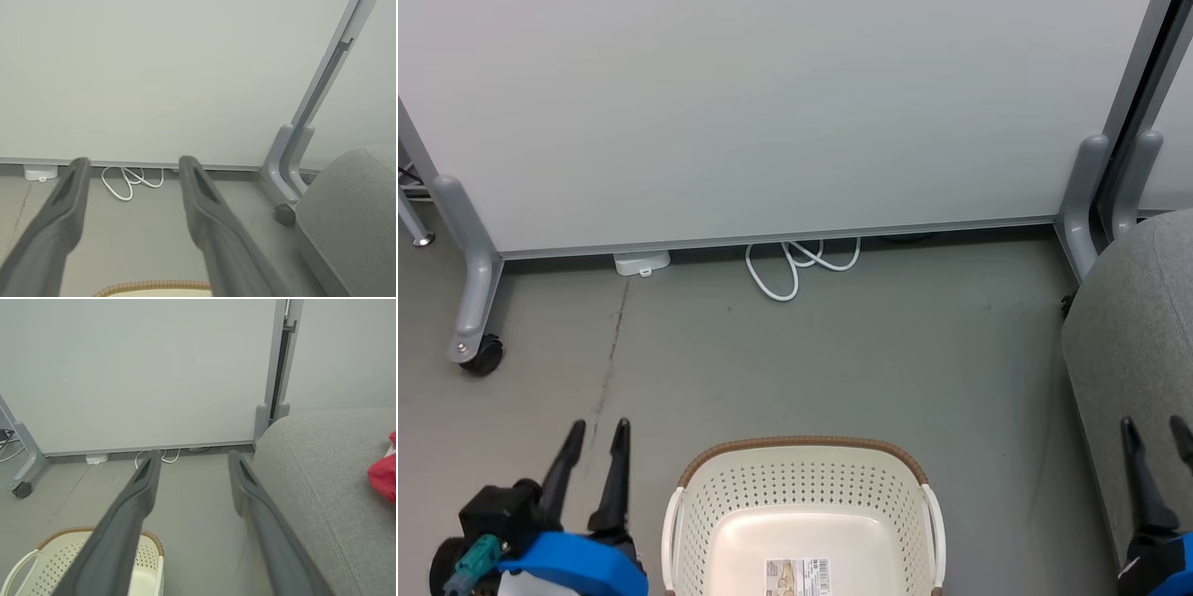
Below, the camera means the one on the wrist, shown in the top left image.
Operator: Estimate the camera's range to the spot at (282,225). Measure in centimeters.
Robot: 89.1 cm
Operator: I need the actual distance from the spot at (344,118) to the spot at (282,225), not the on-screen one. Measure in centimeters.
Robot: 38.7 cm
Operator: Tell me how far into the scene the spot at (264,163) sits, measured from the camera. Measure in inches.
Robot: 38.6 in
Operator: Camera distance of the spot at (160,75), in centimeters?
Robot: 68.9 cm
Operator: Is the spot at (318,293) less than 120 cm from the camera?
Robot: yes
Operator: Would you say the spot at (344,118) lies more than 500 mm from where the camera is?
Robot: yes
